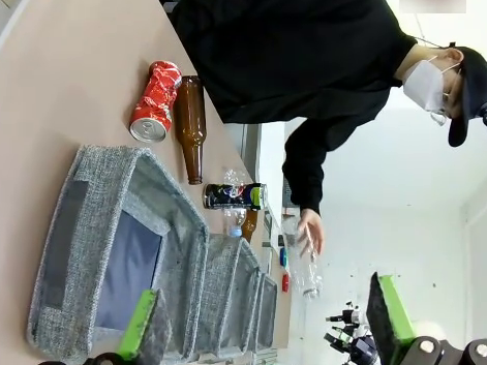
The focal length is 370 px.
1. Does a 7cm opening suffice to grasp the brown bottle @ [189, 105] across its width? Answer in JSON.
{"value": true}
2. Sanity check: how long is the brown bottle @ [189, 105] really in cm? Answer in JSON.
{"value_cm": 19.4}
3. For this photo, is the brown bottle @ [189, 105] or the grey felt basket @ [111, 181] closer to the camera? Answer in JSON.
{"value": "grey felt basket"}
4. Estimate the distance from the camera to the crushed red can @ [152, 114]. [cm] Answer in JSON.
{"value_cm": 50.6}
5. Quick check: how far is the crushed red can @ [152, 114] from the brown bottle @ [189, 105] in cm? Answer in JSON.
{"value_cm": 14.6}
